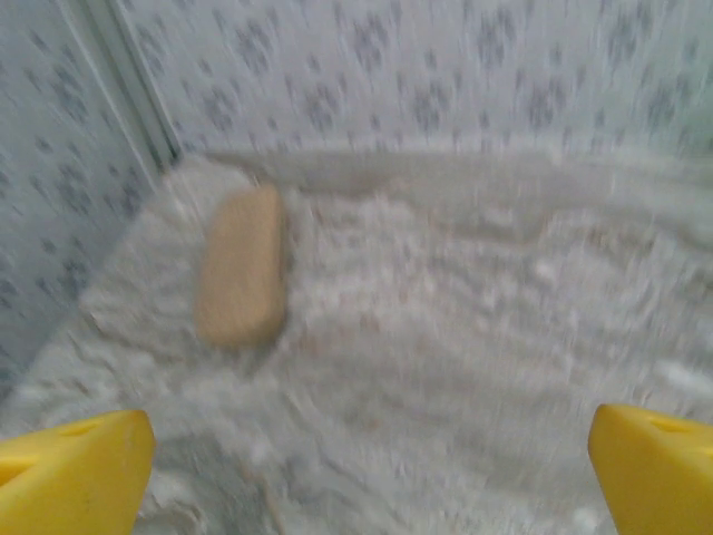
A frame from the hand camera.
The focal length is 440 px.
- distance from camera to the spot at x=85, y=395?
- 28.7 cm, roughly.
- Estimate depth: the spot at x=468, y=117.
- Roughly 45.6 cm from the viewpoint.
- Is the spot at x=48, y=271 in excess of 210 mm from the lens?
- Yes.
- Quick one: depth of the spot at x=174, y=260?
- It's about 37.1 cm away.
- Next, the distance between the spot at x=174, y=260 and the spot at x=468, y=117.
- About 32.1 cm, straight-line.
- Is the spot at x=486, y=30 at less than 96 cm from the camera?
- Yes.
